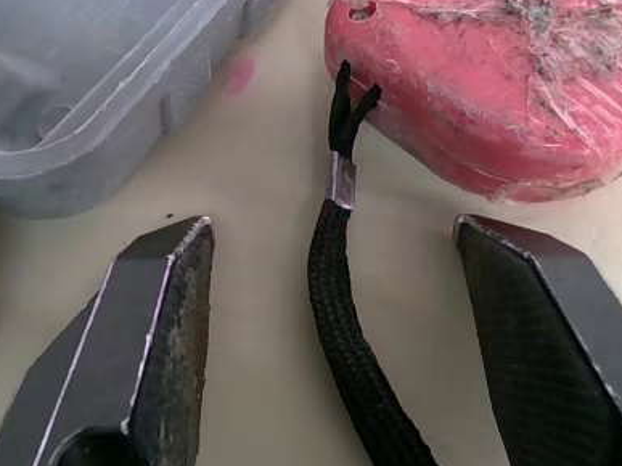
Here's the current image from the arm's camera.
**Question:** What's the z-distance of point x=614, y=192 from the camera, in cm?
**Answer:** Approx. 11.3 cm

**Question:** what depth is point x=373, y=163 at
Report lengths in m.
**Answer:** Approx. 0.113 m

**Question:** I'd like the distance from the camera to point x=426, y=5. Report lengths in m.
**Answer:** Approx. 0.107 m

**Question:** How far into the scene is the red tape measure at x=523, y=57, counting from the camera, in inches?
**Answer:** Approx. 4.0 in

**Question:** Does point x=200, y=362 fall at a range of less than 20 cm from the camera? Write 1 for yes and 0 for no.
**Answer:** 1

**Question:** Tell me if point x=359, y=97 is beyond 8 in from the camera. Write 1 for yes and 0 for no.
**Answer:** 0

